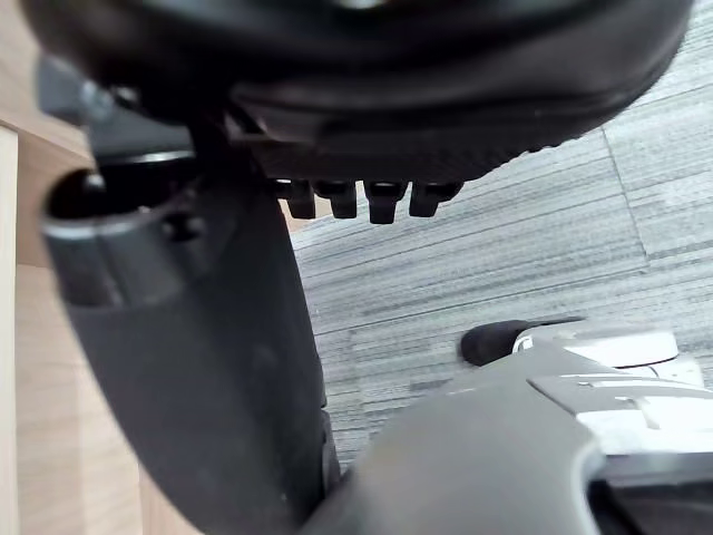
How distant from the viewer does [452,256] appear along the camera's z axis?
1.929 feet

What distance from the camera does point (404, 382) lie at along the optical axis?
1.929 ft

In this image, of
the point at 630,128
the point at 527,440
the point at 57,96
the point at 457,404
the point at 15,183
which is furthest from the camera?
the point at 630,128

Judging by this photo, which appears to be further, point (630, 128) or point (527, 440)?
point (630, 128)

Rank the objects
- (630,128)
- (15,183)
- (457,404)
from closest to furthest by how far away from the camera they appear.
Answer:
(457,404), (15,183), (630,128)

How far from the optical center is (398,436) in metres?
0.081

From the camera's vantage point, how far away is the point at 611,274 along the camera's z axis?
0.506m

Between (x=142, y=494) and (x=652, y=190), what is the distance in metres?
1.041

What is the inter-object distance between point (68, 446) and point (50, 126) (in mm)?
553

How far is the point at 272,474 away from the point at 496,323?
539mm

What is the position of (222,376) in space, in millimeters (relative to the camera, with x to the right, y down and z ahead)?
(-22, 17, 52)

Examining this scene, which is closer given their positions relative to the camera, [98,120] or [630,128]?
[98,120]

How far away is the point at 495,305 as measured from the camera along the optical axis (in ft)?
1.819

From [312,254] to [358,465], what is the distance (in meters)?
0.619

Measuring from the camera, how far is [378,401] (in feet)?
1.967

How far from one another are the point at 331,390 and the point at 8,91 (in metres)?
0.569

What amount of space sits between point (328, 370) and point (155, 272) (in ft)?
2.053

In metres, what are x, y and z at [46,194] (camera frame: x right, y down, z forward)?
(-0.046, -0.011, 0.048)

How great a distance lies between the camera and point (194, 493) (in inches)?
2.42

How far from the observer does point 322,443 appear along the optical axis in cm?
7.3

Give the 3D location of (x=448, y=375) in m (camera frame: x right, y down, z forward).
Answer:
(0.143, 0.176, 0.565)

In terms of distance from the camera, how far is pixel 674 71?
0.513 metres

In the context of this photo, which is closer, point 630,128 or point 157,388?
point 157,388
